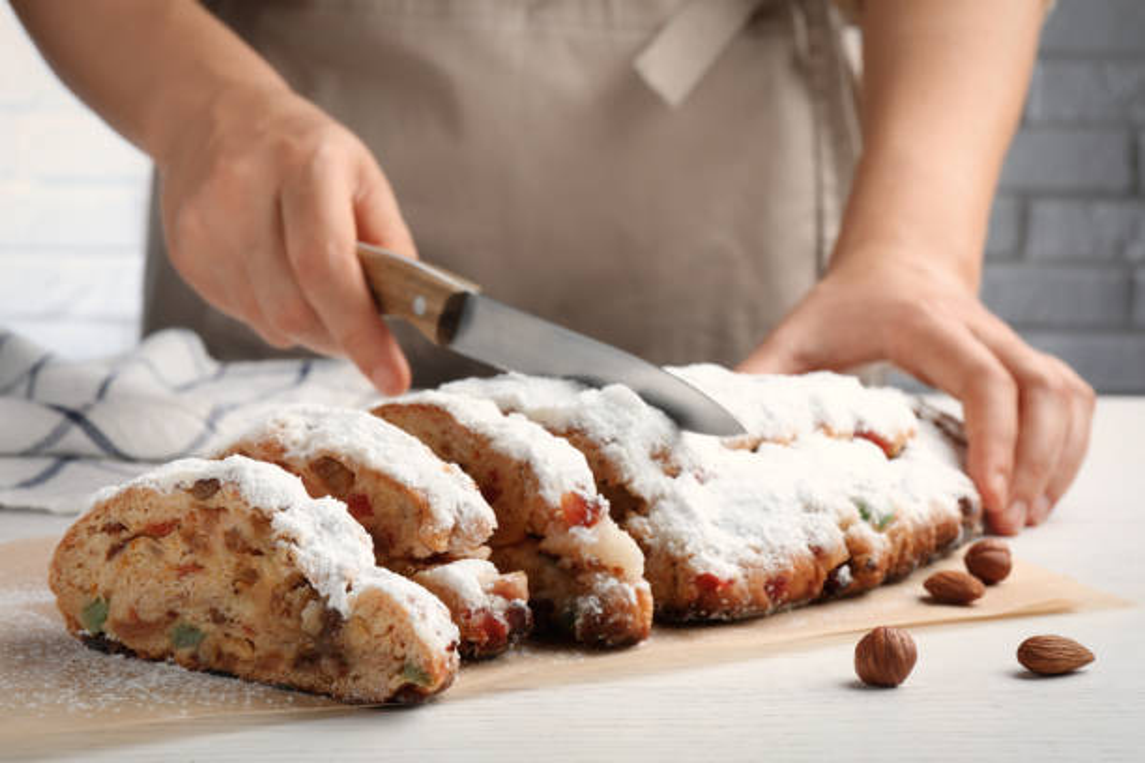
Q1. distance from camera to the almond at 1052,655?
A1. I'd say 57.0 cm.

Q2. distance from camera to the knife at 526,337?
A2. I'd say 70.1 cm.

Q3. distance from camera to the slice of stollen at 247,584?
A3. I'd say 56.2 cm.

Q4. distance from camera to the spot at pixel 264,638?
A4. I'd say 55.8 cm.

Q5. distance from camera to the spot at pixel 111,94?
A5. I'd say 92.0 cm.

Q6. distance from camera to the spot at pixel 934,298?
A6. I'd say 85.3 cm.

